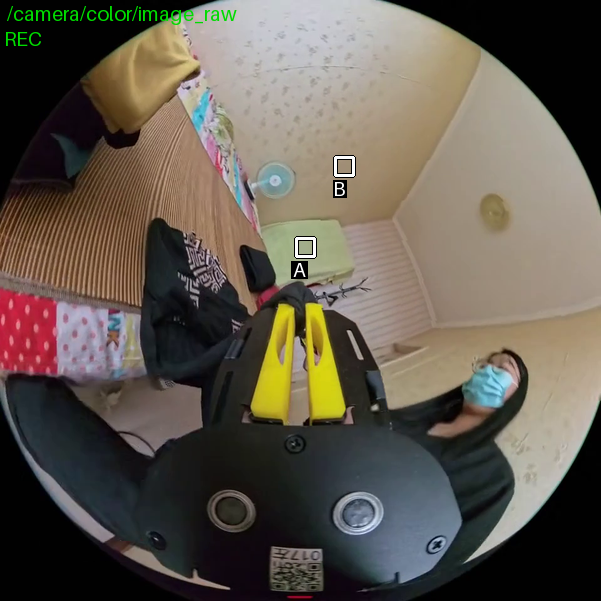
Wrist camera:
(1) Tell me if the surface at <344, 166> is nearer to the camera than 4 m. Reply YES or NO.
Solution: YES.
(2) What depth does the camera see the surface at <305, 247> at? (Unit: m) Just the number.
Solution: 2.51
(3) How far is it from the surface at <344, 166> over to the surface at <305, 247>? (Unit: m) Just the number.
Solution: 1.26
